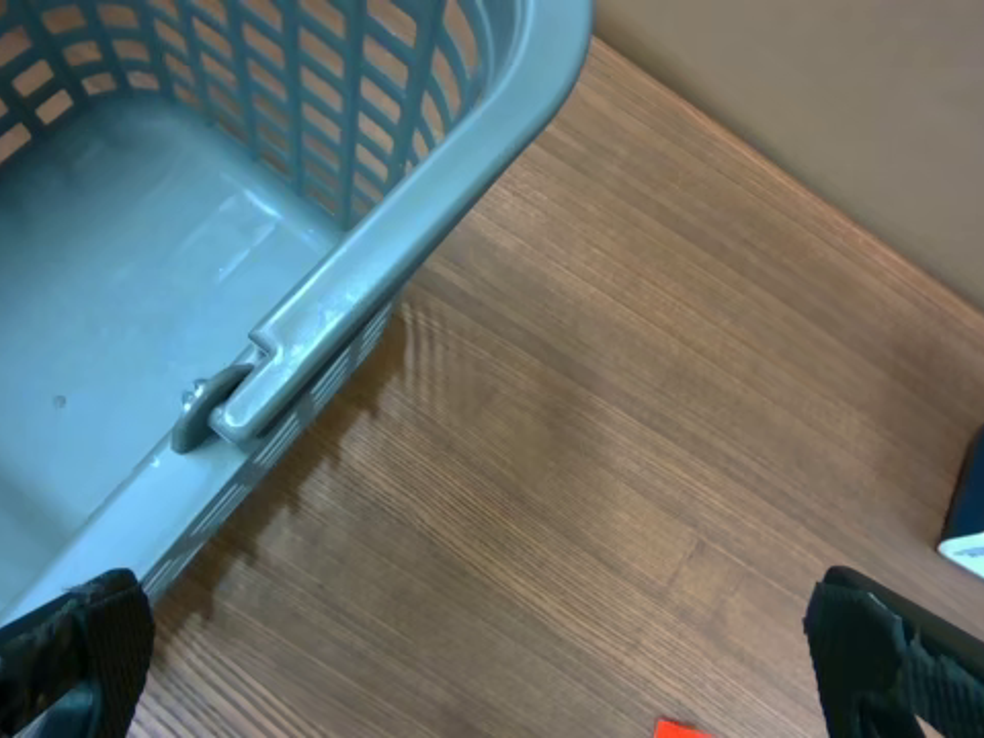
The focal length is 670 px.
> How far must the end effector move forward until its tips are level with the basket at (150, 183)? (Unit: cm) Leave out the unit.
34.2
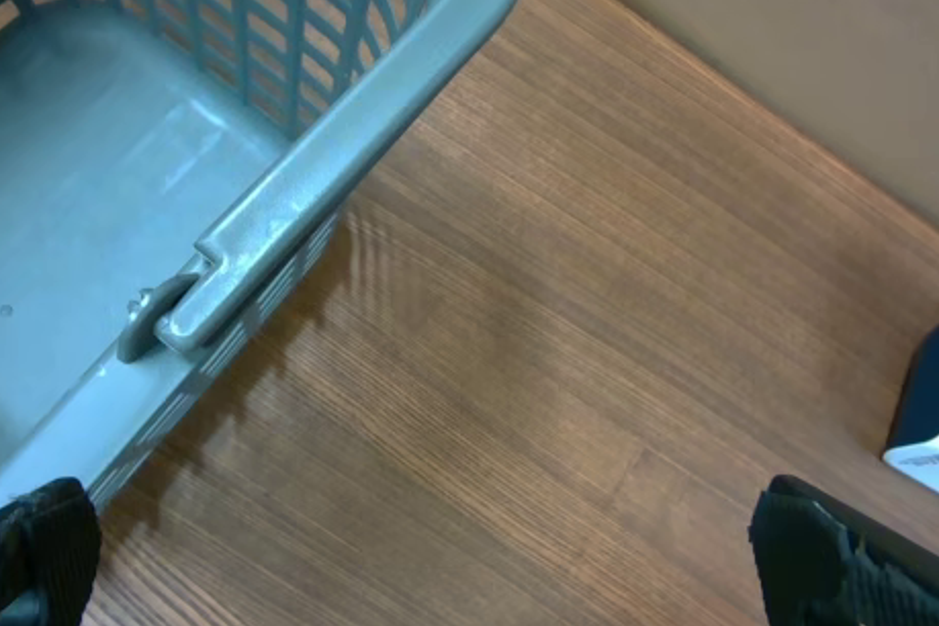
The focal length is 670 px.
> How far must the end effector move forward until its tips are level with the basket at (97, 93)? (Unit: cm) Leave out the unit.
34.2
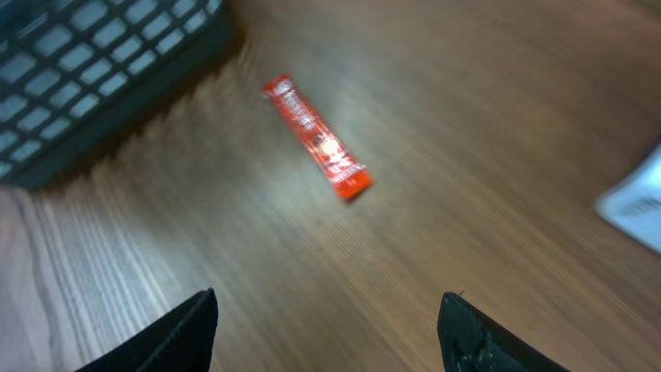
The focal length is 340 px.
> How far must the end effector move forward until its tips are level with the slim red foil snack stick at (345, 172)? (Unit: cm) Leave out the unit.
21.7
